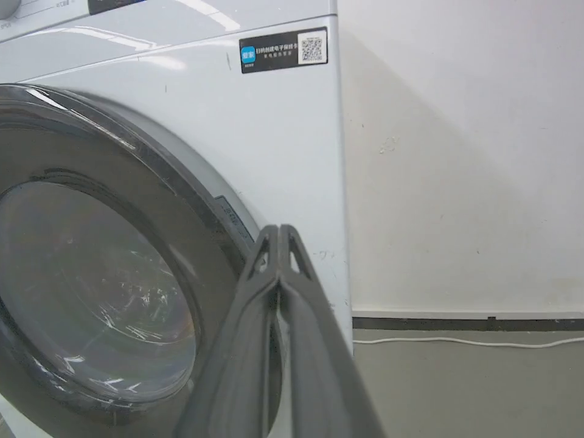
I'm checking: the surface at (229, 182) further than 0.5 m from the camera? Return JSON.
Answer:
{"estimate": false}
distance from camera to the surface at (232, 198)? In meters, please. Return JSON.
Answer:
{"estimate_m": 0.253}
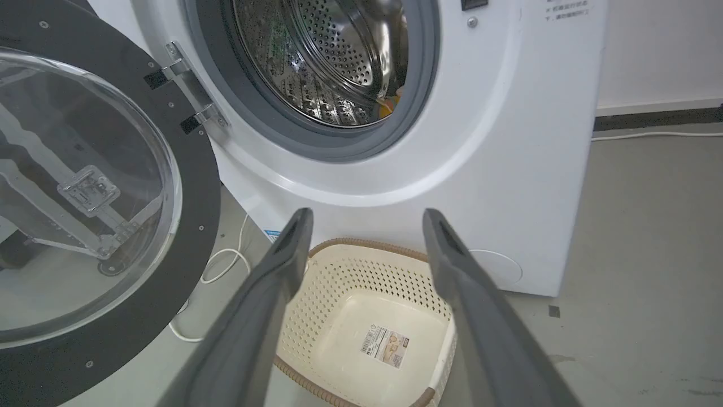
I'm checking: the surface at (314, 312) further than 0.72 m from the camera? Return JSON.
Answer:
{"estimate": false}
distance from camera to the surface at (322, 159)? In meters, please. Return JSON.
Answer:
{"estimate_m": 0.451}
